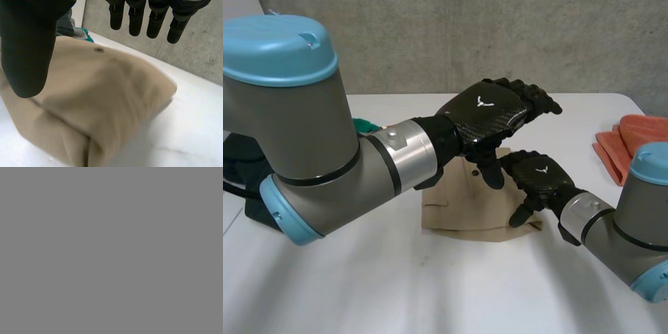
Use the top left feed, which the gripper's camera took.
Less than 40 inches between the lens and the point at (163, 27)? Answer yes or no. yes
